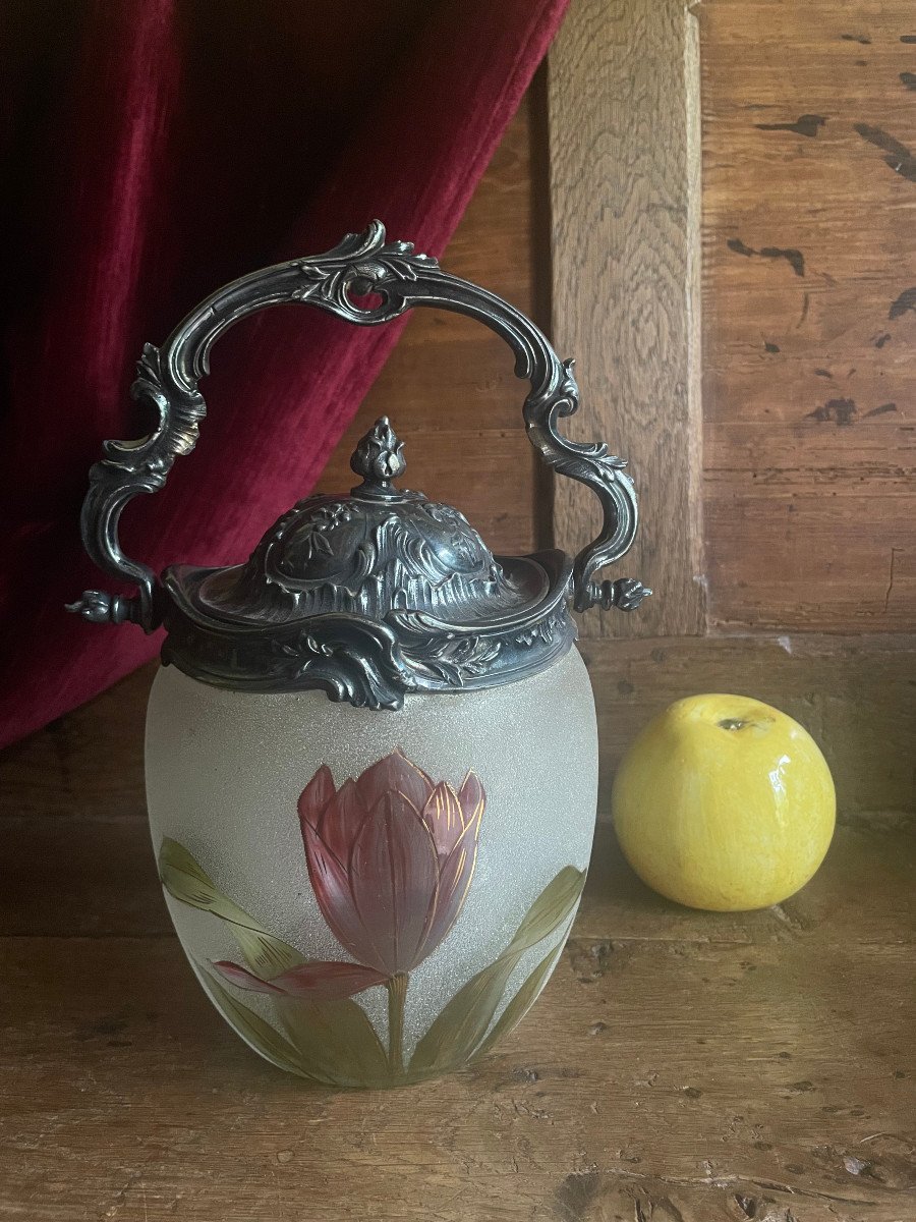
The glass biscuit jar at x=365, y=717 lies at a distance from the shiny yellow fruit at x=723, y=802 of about 17 cm.
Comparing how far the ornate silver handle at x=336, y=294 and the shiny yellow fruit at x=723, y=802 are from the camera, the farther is the shiny yellow fruit.
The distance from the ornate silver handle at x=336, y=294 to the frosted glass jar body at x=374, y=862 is 16 cm.
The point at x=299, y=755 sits 41 cm from the camera.
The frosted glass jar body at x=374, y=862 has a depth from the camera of 41 cm.
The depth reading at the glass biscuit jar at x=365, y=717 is 41 cm.
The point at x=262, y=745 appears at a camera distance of 41 cm.
